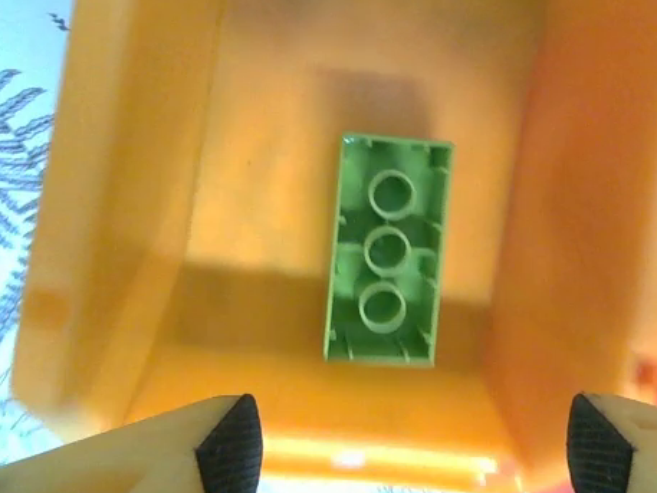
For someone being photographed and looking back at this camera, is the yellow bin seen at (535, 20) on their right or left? left
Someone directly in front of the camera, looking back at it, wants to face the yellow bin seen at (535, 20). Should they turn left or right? left
